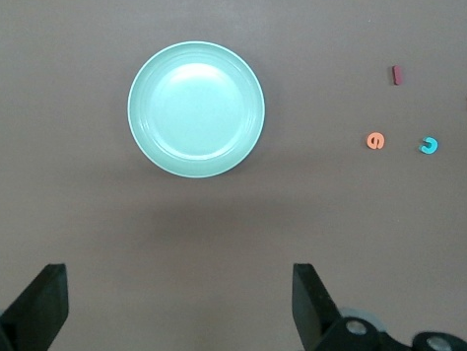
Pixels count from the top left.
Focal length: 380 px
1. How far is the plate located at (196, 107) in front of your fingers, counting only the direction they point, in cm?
41.6 cm along the approach axis.
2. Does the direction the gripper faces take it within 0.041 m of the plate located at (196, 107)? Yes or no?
no
